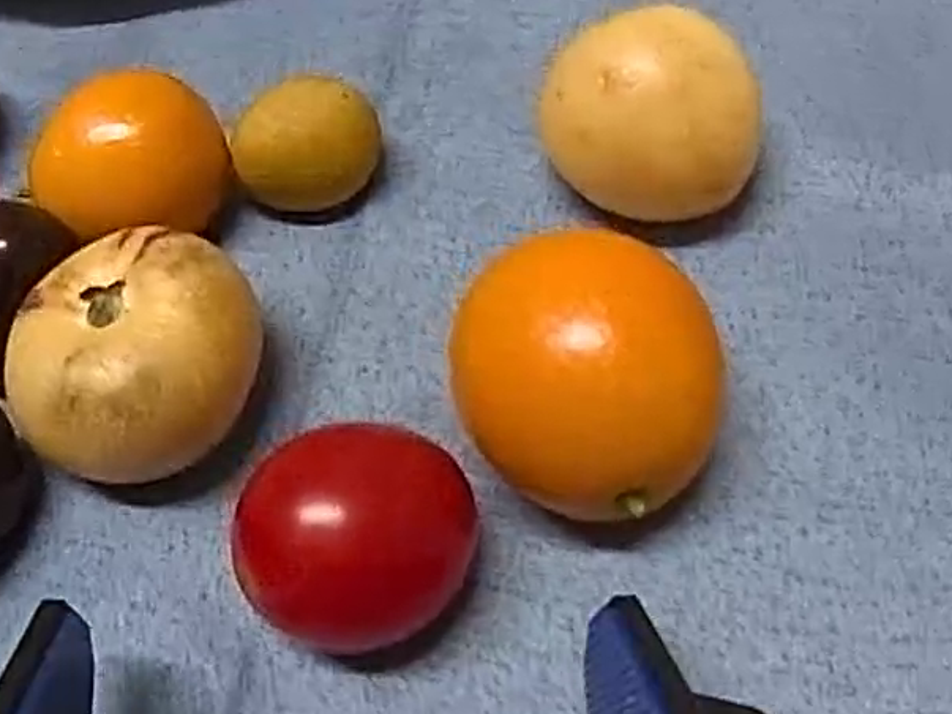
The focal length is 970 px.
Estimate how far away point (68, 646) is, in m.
0.107
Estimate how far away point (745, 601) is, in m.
0.122
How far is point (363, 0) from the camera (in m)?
0.219
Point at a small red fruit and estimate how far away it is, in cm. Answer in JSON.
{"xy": [354, 526], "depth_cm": 11.5}
